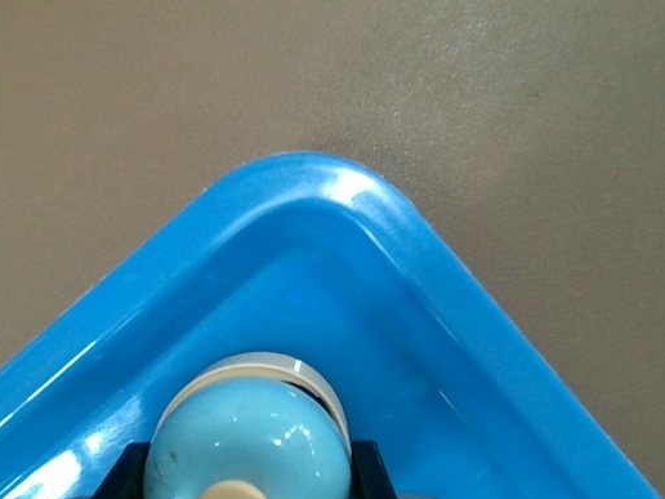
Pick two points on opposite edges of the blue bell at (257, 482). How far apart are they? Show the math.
True span ≈ 5.4 cm
Edge pixels: (144, 482), (351, 482)
Span in pixels = 351 - 144 = 207 px
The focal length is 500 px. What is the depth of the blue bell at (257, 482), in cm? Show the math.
Distance = focal length × true span / span in pixels = 500 × 5.4 / 207 = 13.0 cm
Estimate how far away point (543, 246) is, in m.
0.159
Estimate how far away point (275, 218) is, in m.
0.134
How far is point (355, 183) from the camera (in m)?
0.129
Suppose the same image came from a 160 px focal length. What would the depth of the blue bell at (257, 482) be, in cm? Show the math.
Distance = focal length × true span / span in pixels = 160 × 5.4 / 207 = 4.2 cm
